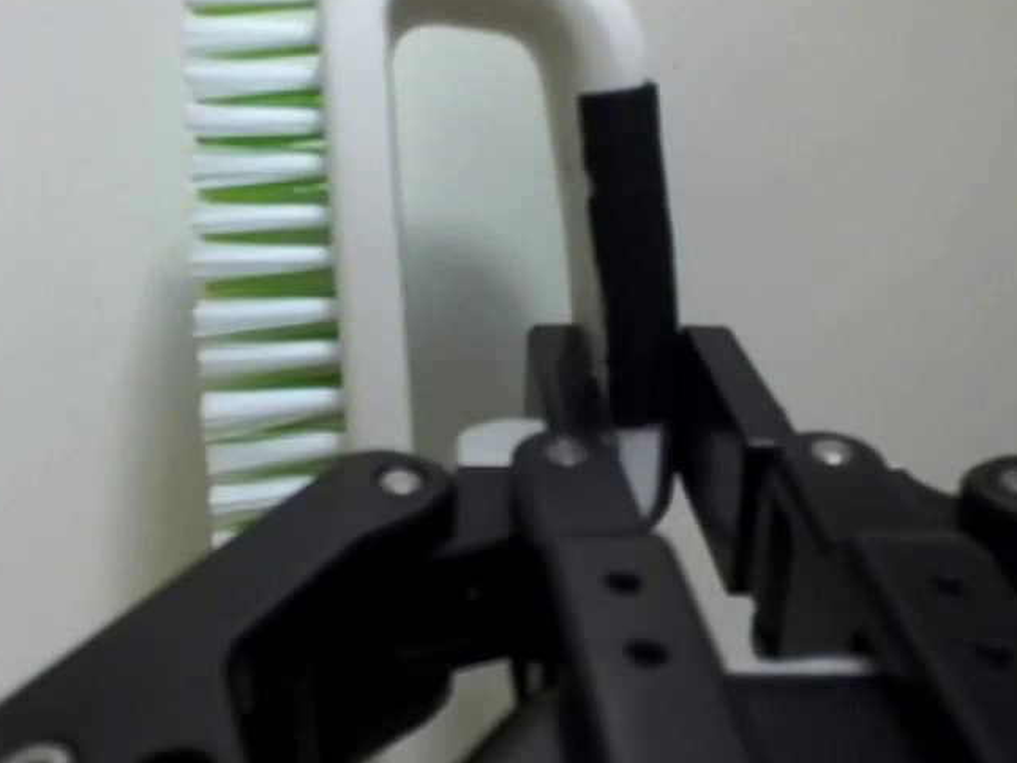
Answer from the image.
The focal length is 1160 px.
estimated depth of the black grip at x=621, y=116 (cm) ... 15.4
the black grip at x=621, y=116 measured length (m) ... 0.045
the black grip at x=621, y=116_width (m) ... 0.011
